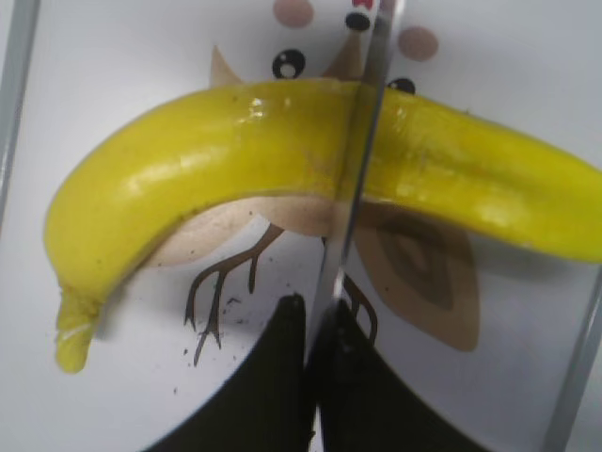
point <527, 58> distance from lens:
15 cm
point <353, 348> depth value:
9 cm
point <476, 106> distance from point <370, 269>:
6 cm
